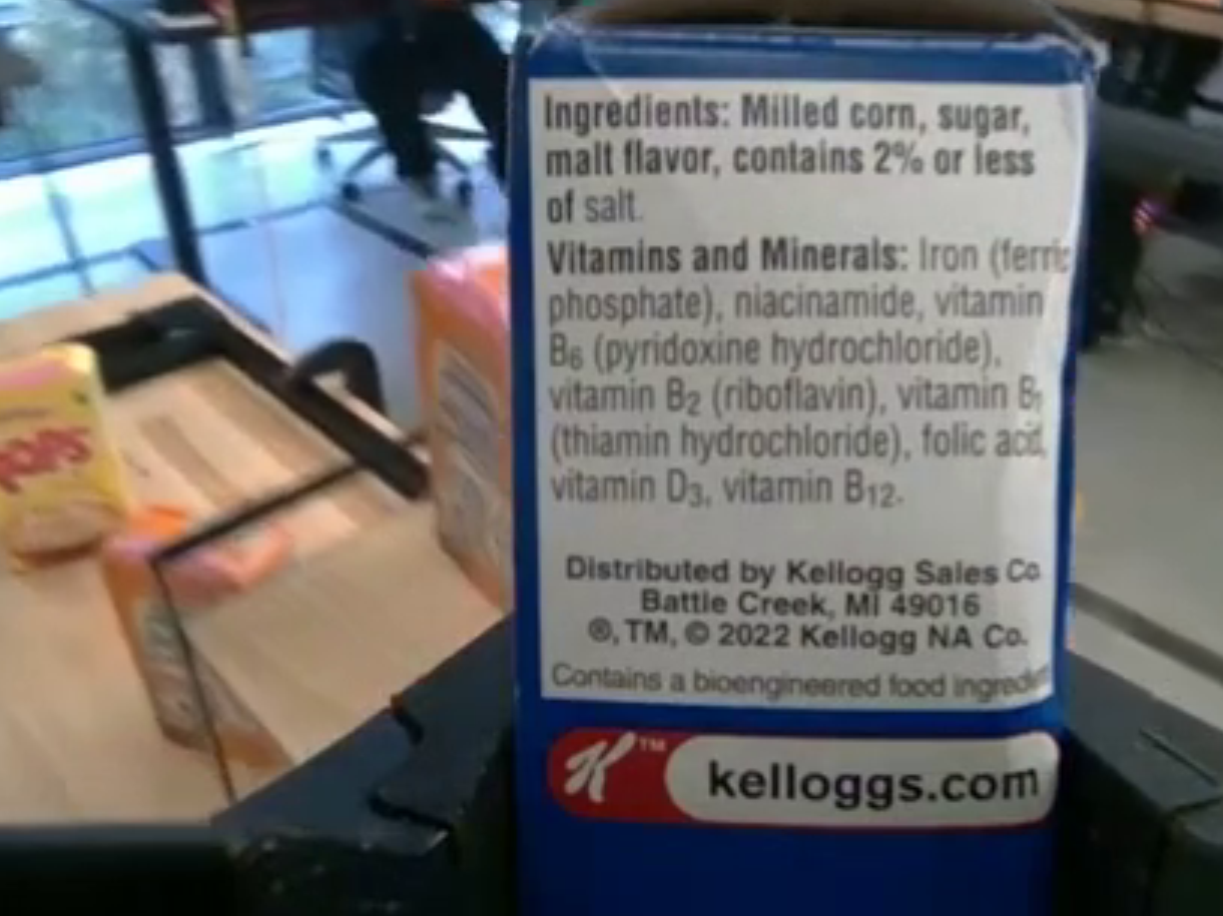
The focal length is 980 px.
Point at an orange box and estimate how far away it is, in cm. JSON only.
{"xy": [458, 286], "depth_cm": 31.2}
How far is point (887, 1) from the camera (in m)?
0.066
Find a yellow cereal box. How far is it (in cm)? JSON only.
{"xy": [19, 406], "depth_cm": 53.3}
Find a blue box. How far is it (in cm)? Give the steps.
Position in the image: (800, 190)
Endpoints: (519, 506), (1068, 519)
Span in the image = √((1068 - 519)² + (519 - 506)²) = 549 px
Actual span ≈ 3.8 cm
Distance = focal length · actual span / span in the image = 980 · 3.8 / 549 = 6.8 cm
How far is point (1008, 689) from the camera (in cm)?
6.8
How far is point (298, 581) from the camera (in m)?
0.371
